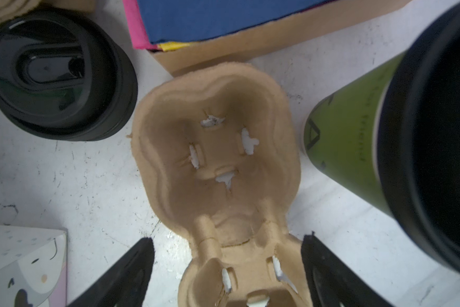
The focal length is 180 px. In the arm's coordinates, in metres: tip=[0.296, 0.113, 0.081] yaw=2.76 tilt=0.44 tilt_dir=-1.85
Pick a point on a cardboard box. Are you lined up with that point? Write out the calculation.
Cardboard box: at (362, 6)
Spot straight below the gripper: (230, 202)
Error right in the image ≈ 0.093 m
Error up in the image ≈ 0.140 m
Image right, in the arm's axes = (cos(yaw), sin(yaw)) = (cos(2.76), sin(2.76)) = (-0.928, 0.372)
Image up, in the arm's axes = (-sin(yaw), cos(yaw)) = (-0.372, -0.928)
Move = error right × image right + error up × image up = 0.093 × (-0.928, 0.372) + 0.140 × (-0.372, -0.928) = (-0.138, -0.095) m
New position = tip + move = (0.296, 0.113) + (-0.138, -0.095) = (0.158, 0.018) m
Distance to move = √((-0.138)² + (-0.095)²) = 0.168 m
Lined up (within 0.02 m)? 0.168 ≥ 0.02, so no
